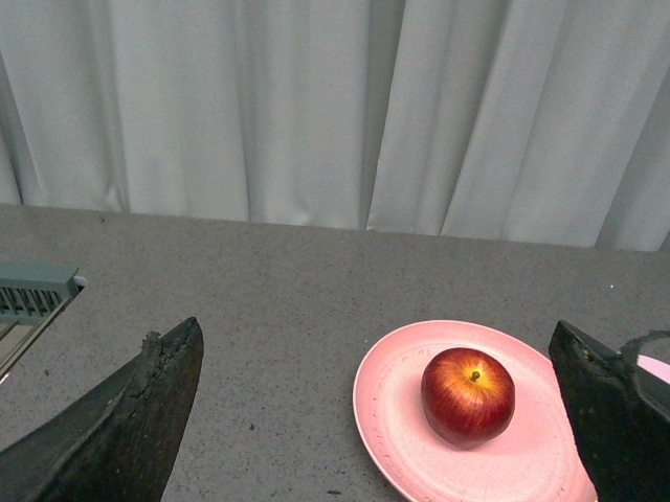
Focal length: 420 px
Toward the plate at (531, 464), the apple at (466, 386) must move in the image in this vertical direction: down.
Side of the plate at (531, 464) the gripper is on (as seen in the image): left
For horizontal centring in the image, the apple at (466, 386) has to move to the left.
